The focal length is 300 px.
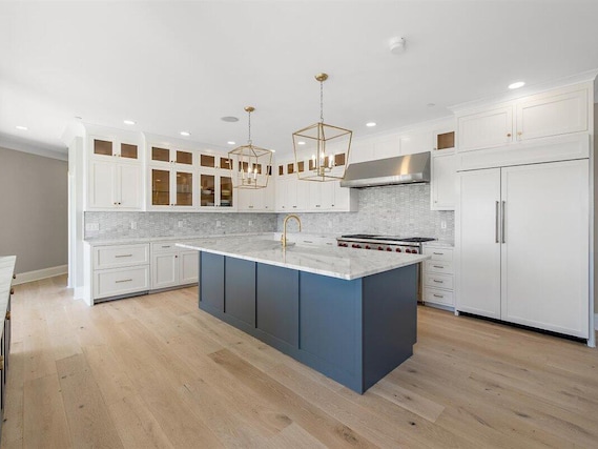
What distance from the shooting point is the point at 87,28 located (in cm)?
219

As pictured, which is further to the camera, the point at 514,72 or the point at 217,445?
the point at 514,72

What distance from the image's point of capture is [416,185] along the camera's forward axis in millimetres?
4588

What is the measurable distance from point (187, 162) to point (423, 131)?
3.92 m

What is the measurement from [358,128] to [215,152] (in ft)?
9.06

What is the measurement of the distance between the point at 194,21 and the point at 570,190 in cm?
360

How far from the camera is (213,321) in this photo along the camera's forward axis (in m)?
3.58

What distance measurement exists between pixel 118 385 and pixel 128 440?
67 centimetres

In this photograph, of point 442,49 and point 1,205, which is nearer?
point 442,49

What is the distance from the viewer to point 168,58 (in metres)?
2.58

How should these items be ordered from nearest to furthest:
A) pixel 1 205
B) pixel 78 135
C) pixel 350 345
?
1. pixel 350 345
2. pixel 78 135
3. pixel 1 205

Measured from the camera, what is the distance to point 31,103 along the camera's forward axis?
367cm

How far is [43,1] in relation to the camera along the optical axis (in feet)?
6.37

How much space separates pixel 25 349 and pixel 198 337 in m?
1.54

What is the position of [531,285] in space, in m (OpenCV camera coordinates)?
(2.45, 0.64, 3.08)

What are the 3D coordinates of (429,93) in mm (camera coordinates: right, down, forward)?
(1417, -1424, 3202)

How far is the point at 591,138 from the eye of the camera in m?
2.73

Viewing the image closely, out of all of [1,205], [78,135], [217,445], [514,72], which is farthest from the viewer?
[1,205]

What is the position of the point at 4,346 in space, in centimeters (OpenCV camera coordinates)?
(-185, 77, 195)

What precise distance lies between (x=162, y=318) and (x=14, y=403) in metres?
1.66

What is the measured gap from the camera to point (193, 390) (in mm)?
2195

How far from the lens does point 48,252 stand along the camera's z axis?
6.28m

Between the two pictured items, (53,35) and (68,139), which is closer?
(53,35)
